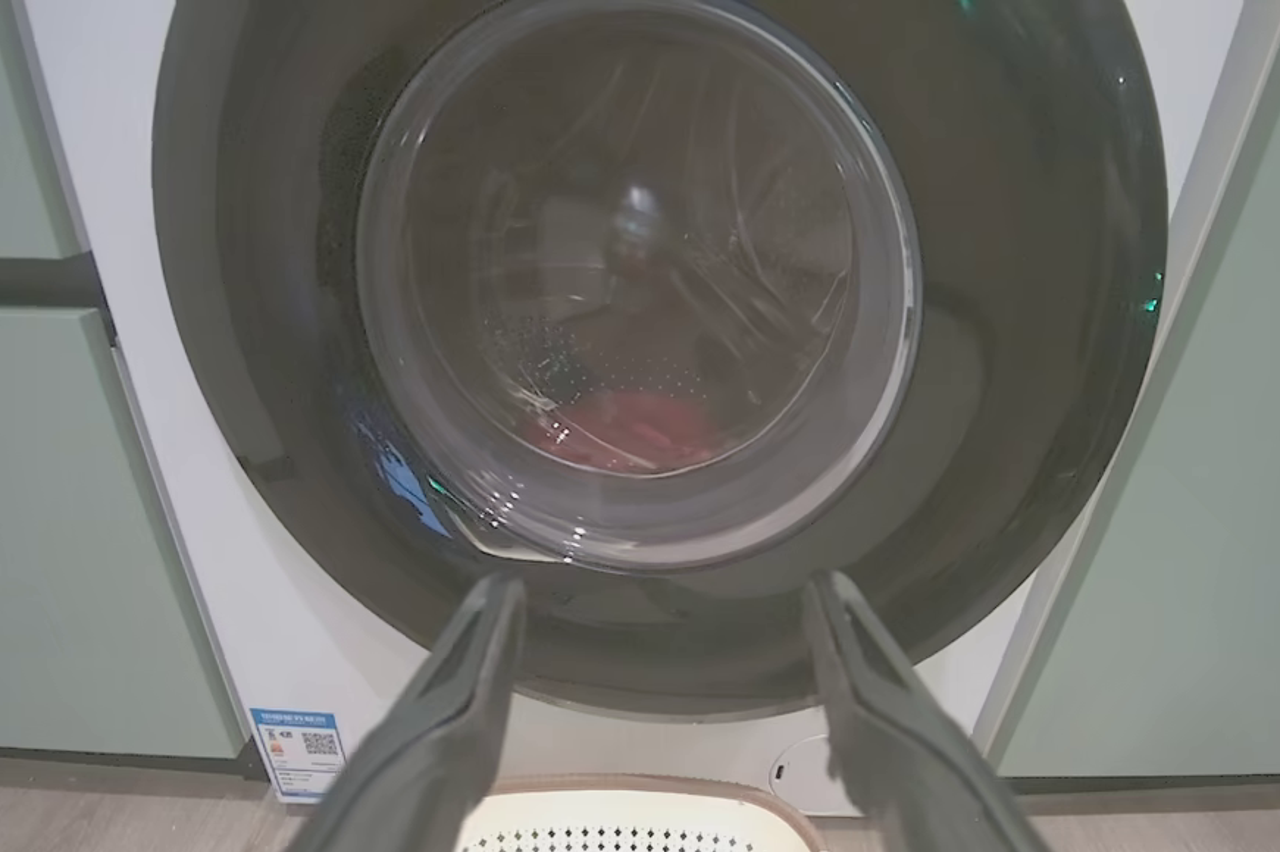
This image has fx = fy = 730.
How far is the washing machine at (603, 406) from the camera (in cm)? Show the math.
Real size ≈ 56.3 cm
Edge pixels: (134, 406), (1132, 406)
Size in pixels = 1132 - 134 = 998 px
Distance from the camera = focal length × real size / size in pixels = 730 × 56.3 / 998 = 41.2 cm
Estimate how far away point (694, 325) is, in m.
0.445
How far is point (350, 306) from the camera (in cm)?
41.2
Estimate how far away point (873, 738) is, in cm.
7.9
